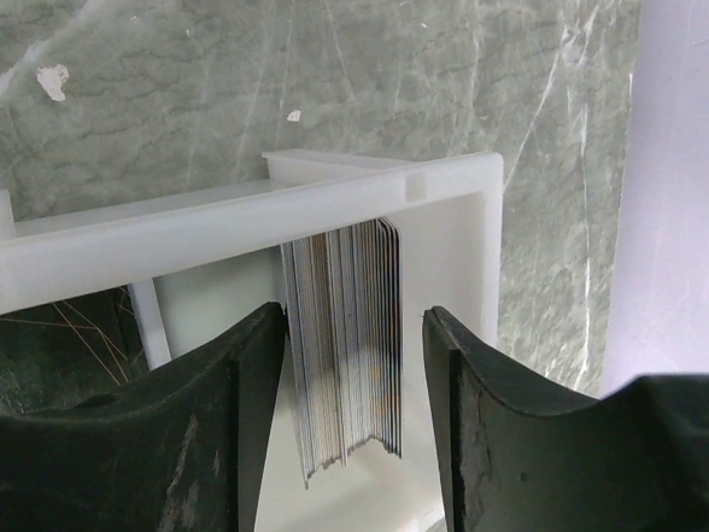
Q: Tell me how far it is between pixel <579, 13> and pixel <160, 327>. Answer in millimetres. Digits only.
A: 276
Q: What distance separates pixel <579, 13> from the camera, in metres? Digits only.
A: 0.264
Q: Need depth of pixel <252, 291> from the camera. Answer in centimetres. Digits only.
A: 18.3
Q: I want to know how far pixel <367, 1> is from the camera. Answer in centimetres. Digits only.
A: 18.5
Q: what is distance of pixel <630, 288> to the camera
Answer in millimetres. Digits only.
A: 422
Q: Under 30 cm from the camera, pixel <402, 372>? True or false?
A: True
